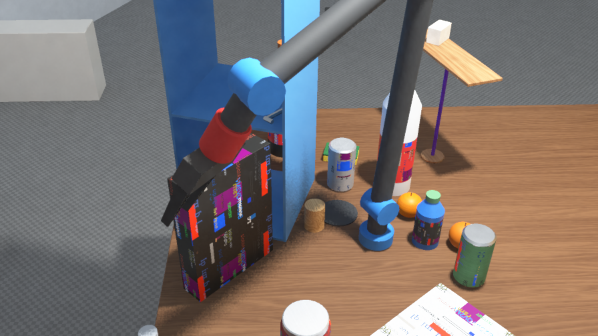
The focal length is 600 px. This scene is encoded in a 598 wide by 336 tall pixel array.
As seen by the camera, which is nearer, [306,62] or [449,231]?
[306,62]

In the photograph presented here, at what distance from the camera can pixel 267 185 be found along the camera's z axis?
1192mm

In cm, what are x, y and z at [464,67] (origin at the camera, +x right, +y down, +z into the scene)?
(37.8, -23.1, 136.7)

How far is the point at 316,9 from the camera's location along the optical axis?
1228 mm

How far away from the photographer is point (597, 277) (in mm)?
1249

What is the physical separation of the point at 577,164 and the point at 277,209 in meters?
0.813

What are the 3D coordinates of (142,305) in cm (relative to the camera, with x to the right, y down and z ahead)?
(-61.1, 53.8, 233.3)

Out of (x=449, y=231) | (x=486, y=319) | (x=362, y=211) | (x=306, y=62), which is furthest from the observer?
(x=362, y=211)

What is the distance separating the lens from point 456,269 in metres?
1.220

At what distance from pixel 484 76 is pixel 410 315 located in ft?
1.817

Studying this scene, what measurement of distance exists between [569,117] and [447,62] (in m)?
0.610

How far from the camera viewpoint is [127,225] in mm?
2713

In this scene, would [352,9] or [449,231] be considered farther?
[449,231]

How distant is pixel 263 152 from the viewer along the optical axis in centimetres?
113.9

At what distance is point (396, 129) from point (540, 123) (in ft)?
2.611

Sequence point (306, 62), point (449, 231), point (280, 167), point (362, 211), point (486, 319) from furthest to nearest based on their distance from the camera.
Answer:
1. point (280, 167)
2. point (362, 211)
3. point (449, 231)
4. point (486, 319)
5. point (306, 62)

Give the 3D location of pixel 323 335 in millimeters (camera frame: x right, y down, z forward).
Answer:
(40, 277, 990)

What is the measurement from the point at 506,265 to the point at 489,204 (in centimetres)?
20.5

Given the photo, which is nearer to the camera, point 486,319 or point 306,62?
point 306,62

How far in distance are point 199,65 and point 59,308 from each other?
1.457m

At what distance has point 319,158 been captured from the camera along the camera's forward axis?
1594mm

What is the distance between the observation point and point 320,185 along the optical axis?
149.9cm

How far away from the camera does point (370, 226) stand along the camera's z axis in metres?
1.294
